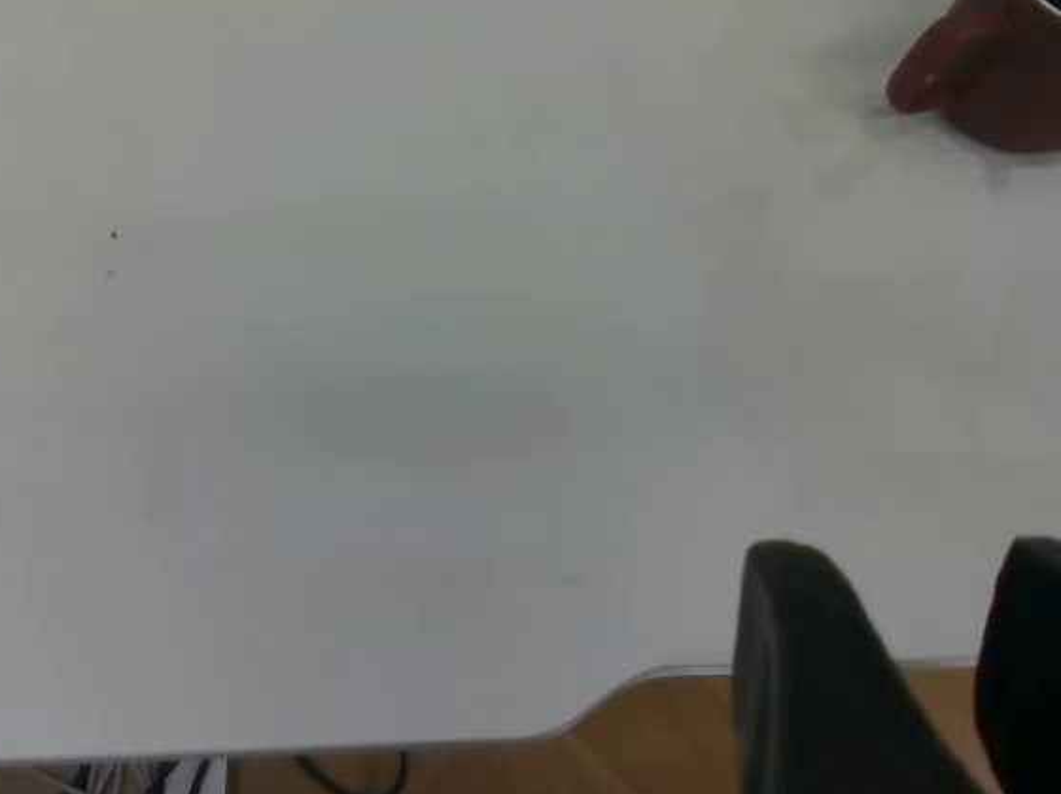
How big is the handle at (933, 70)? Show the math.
Actual span ≈ 6.0 cm
Edge pixels: (898, 108), (990, 11)
Span in the image = √((990 - 898)² + (108 - 11)²) = 134 px
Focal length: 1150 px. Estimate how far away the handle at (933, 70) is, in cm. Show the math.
Depth = focal length × actual span / span in the image = 1150 × 6.0 / 134 = 51.5 cm
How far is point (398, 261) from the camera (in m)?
0.548
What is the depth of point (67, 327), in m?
0.530
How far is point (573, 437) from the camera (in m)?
0.511
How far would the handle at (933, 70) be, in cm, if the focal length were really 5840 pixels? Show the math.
Depth = focal length × actual span / span in the image = 5840 × 6.0 / 134 = 261.5 cm
